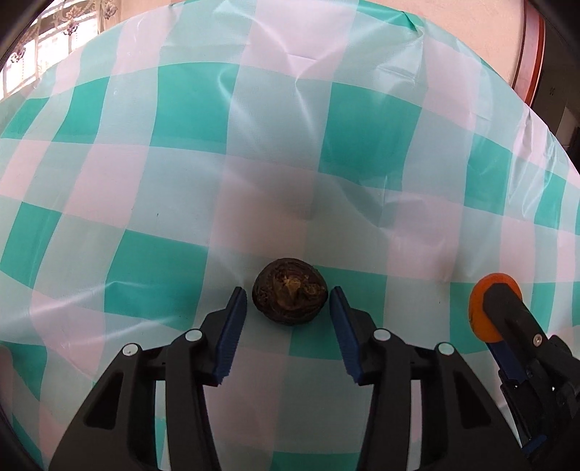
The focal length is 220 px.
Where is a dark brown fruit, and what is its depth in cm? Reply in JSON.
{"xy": [290, 301], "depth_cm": 10.7}
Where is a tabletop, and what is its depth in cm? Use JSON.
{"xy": [181, 181], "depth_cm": 12.2}
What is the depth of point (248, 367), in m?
0.103
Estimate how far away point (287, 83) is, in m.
0.102
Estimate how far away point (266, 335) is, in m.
0.115
